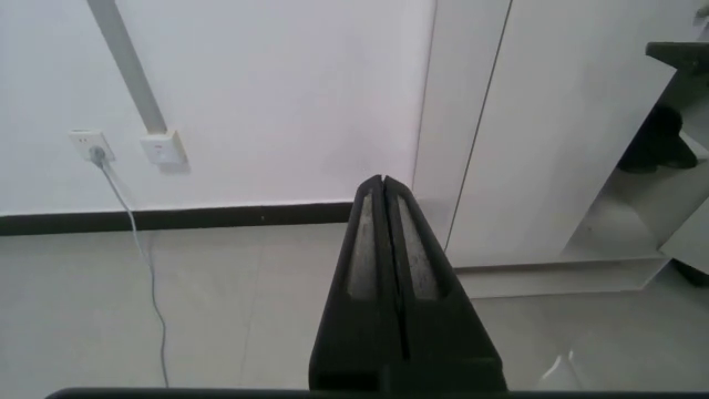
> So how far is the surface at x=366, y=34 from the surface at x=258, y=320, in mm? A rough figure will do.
Around 502 millimeters.
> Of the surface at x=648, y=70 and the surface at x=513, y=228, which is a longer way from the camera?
It's the surface at x=513, y=228.
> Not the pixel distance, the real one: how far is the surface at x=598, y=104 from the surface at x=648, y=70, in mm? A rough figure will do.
It's about 53 millimeters.
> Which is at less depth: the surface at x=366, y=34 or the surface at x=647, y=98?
Looks like the surface at x=647, y=98.
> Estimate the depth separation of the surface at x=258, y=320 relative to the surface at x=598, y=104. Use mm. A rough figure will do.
About 247 millimeters.
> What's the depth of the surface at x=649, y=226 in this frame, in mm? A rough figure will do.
Looks like 605 millimeters.
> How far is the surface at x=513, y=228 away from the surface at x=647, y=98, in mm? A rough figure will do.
About 224 millimeters.
